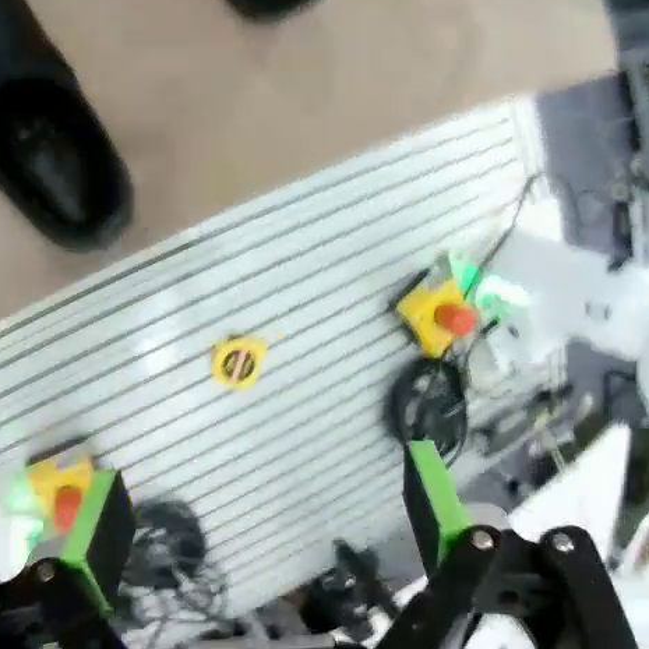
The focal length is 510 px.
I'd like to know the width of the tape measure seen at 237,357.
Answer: About 5.8cm
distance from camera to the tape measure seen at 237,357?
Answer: About 57.0cm
